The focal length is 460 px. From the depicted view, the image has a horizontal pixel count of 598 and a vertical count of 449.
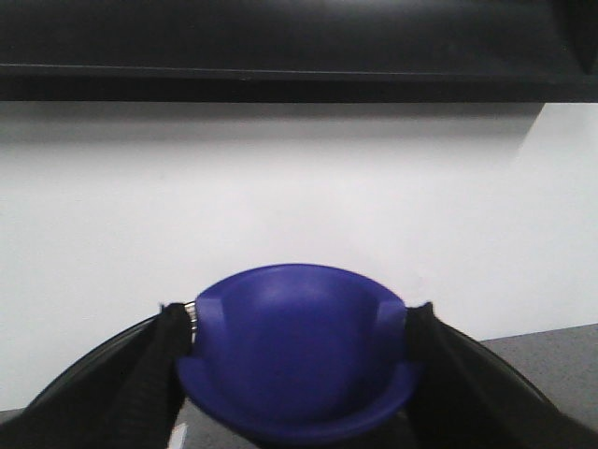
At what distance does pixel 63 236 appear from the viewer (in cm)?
38.0

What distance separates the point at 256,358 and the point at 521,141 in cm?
43.2

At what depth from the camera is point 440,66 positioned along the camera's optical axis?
350 millimetres

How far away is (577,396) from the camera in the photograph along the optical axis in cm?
48.9

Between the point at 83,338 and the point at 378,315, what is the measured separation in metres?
0.381

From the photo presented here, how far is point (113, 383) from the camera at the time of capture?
75mm

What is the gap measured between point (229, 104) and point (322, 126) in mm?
84

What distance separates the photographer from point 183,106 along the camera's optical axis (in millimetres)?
366

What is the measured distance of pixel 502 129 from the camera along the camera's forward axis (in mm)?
455

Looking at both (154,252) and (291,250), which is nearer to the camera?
(154,252)

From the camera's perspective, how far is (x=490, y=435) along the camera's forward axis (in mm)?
71

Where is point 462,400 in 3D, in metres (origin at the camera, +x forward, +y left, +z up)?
(0.081, -0.029, -0.034)

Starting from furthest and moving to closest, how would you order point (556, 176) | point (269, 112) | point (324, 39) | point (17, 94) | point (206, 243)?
point (556, 176) → point (206, 243) → point (269, 112) → point (324, 39) → point (17, 94)

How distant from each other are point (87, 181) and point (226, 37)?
162mm

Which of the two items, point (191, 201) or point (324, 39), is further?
point (191, 201)

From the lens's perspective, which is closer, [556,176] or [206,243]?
[206,243]

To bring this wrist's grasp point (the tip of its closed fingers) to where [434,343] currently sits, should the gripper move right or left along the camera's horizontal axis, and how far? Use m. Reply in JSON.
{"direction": "right", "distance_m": 0.028}

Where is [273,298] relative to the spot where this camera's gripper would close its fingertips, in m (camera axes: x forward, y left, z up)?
(0.015, 0.007, 0.006)

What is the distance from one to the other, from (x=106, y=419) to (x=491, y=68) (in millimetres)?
370

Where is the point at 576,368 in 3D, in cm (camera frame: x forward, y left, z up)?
(52.4, -31.2, -18.3)

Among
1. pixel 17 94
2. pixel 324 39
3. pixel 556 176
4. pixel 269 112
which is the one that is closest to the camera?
pixel 17 94

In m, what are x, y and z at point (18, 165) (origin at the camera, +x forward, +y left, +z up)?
(0.350, 0.212, 0.031)

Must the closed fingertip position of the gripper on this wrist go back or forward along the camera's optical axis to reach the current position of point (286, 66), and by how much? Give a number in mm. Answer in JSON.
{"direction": "forward", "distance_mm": 200}

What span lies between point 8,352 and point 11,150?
18.6 cm

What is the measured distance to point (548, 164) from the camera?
484 millimetres

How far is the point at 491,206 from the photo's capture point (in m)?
0.485

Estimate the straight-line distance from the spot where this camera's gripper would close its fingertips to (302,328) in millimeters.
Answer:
12
